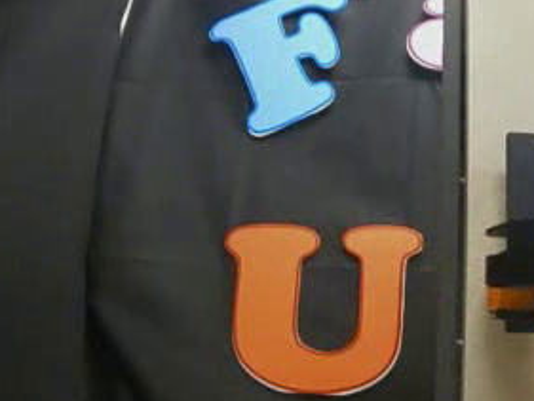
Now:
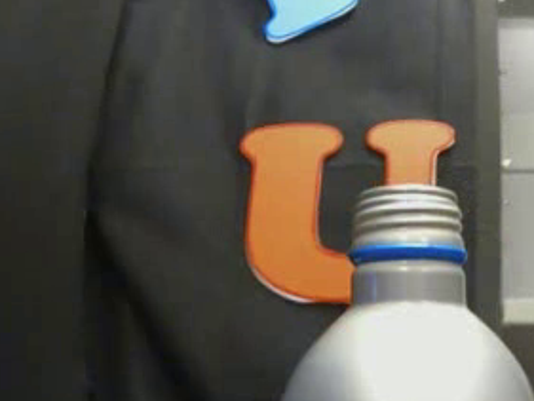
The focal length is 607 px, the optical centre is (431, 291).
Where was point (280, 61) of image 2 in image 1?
[261, 155]
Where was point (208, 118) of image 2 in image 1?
[194, 212]
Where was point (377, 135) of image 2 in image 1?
[351, 239]
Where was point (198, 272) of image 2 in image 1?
[190, 361]
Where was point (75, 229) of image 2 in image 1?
[74, 317]
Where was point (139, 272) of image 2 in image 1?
[136, 358]
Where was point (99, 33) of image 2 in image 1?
[89, 121]
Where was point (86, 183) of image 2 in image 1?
[82, 272]
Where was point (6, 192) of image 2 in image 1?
[11, 287]
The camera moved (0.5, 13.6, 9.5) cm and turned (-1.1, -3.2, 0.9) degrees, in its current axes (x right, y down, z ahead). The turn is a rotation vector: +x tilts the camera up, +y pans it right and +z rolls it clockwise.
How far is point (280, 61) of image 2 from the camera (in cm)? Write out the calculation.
Same point in image 1: (261, 155)
Lens distortion: too large to triangulate
Depth by eye ≈ 84.1 cm
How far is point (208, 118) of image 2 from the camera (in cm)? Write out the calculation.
Same point in image 1: (194, 212)
Lens distortion: too large to triangulate
Depth by eye ≈ 81.7 cm
